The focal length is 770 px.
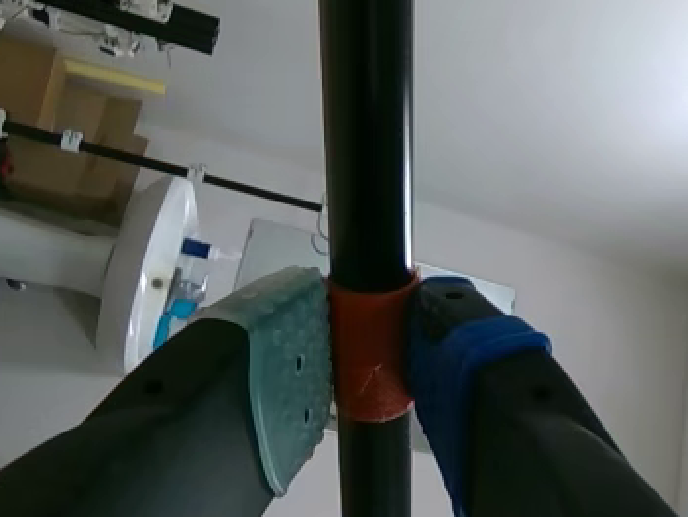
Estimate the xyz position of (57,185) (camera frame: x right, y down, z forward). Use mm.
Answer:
(-808, -206, 2311)

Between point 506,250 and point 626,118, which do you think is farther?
point 506,250

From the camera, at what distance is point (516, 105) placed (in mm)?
1969

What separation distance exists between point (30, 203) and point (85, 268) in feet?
1.15

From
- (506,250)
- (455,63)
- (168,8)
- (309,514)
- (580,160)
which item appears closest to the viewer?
(168,8)

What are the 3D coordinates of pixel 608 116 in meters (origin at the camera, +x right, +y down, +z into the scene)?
(0.679, -0.365, 1.921)

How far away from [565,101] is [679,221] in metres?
0.78

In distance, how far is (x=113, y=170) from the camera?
2.38m

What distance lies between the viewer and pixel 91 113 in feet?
7.68

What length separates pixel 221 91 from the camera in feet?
7.37

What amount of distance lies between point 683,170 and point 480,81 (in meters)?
0.67

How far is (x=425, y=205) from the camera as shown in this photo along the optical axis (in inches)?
106.44

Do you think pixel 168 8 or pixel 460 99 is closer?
pixel 168 8

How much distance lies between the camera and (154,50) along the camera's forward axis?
6.863 feet

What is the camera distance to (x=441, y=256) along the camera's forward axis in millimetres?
2673

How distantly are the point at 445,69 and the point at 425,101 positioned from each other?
6.49 inches

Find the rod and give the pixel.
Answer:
(366, 48)

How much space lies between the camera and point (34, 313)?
2.41 m
